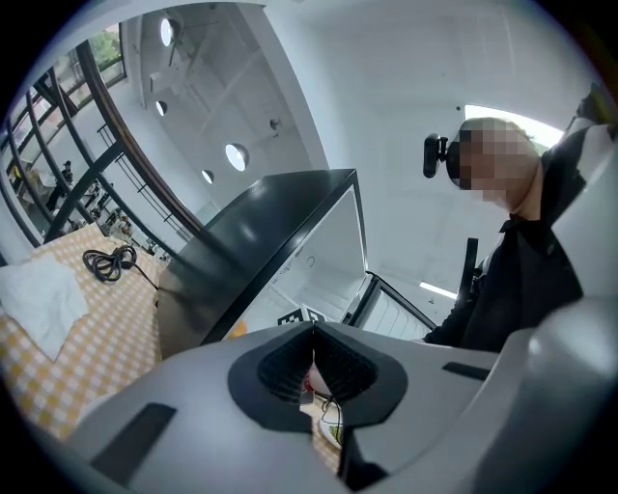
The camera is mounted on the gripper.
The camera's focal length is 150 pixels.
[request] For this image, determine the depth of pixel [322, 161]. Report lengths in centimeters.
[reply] approximately 130.7 centimeters
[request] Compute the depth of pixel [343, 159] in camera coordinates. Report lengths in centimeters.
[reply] approximately 150.4 centimeters
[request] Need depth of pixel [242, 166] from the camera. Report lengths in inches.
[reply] approximately 83.5 inches
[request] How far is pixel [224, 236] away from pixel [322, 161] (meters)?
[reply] approximately 1.363 meters
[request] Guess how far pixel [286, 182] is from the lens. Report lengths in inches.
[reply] approximately 13.1 inches
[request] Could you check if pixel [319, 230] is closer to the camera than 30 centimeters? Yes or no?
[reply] no
